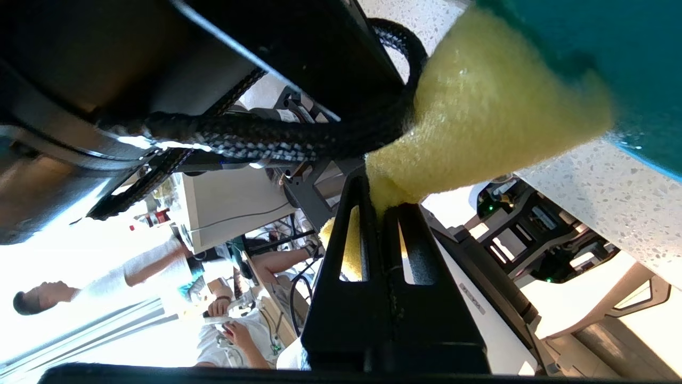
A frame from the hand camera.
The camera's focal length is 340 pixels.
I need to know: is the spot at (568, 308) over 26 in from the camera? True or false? True.
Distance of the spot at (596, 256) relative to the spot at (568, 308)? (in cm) 16.2
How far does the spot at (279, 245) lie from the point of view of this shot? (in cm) 218.5
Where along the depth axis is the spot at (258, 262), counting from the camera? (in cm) 199.0
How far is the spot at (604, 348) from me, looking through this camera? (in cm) 93.2
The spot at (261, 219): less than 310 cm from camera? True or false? True.
